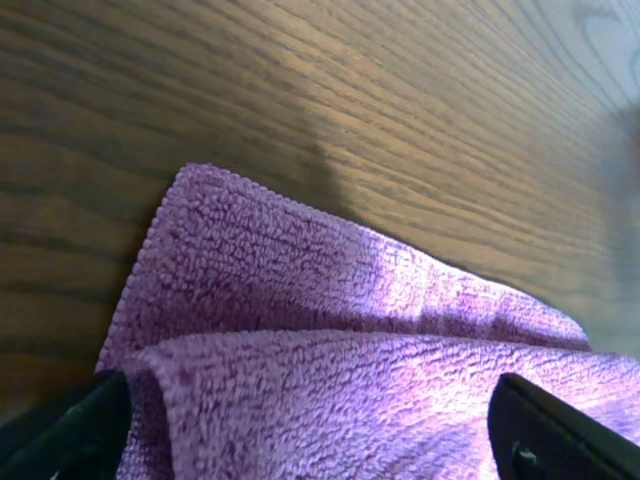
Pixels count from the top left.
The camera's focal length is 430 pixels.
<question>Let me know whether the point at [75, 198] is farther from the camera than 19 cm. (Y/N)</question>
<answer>N</answer>
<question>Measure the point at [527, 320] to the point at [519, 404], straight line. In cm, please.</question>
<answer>It's about 16.8 cm.</answer>
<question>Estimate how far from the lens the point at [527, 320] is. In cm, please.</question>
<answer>The depth is 23.5 cm.</answer>
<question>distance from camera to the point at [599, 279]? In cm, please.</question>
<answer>33.0 cm from the camera.</answer>
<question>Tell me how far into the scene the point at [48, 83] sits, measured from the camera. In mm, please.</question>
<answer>The point at [48, 83] sits about 90 mm away.</answer>
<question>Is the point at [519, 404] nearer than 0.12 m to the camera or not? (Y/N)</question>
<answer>Y</answer>
